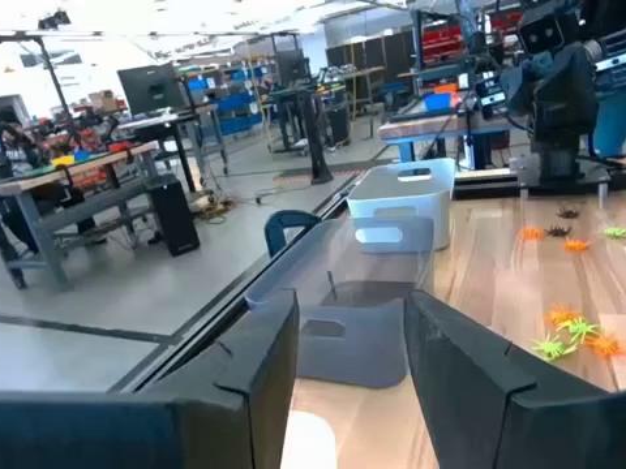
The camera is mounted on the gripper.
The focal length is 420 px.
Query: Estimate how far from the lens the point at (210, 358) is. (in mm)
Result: Approx. 68 mm.
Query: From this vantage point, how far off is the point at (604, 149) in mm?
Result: Approx. 653 mm.
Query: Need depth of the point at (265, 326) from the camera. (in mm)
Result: Approx. 81 mm.
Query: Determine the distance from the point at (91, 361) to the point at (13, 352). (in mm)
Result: Approx. 634 mm.
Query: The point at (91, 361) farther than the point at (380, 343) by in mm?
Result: Approx. 1837 mm.
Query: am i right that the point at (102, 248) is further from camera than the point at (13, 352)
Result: Yes.
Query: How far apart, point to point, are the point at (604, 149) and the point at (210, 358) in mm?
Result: Approx. 769 mm.
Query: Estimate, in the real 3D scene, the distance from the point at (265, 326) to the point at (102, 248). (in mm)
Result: Approx. 4363 mm.
